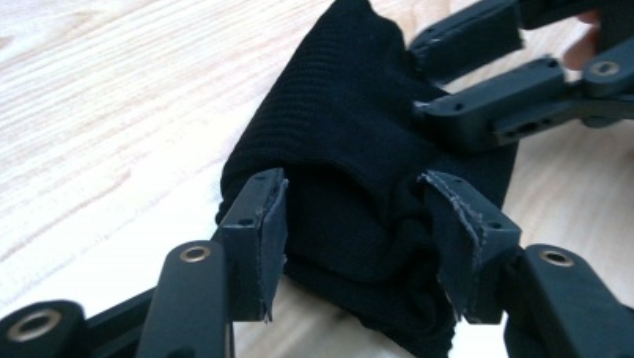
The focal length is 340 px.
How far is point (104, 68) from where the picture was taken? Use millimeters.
148 millimeters.
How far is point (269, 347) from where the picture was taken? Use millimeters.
99 millimeters.
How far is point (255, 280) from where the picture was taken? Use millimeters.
71 millimeters.
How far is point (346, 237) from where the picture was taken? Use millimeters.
91 millimeters.
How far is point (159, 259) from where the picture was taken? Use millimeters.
108 millimeters.
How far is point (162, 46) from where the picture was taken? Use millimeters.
161 millimeters.
